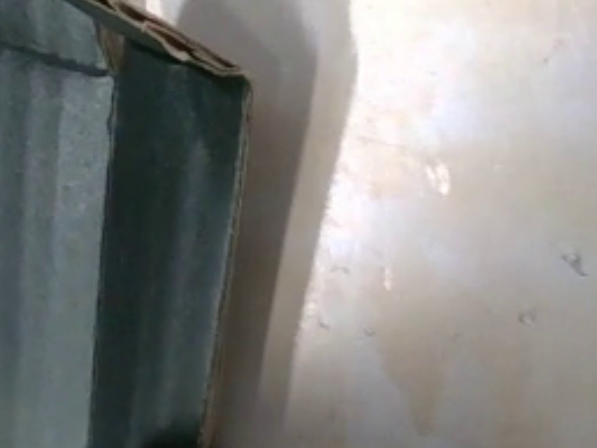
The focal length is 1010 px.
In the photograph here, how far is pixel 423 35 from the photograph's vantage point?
0.116 meters

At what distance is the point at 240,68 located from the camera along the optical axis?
0.422ft

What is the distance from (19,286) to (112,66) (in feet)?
0.123

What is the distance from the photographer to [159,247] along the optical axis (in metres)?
0.132

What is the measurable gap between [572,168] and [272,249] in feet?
0.132

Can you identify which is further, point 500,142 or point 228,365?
point 228,365

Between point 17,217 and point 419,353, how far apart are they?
0.199 feet

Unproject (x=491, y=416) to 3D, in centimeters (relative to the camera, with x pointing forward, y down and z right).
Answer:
(12.4, 2.4, 2.3)

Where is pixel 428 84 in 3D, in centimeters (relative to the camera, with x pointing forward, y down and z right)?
(11.7, -1.5, 1.4)

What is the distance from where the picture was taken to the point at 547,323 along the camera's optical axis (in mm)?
117

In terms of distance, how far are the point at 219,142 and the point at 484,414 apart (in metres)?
0.047

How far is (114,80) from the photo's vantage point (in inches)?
5.13

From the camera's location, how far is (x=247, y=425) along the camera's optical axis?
0.143 m

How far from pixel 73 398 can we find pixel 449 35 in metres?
0.075

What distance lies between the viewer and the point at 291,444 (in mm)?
140

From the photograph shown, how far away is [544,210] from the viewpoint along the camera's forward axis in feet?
0.375

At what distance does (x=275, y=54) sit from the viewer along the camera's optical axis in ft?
0.412

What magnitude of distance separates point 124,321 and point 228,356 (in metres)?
0.016

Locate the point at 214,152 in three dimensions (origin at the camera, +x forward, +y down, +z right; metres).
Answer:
(0.127, -0.009, -0.011)
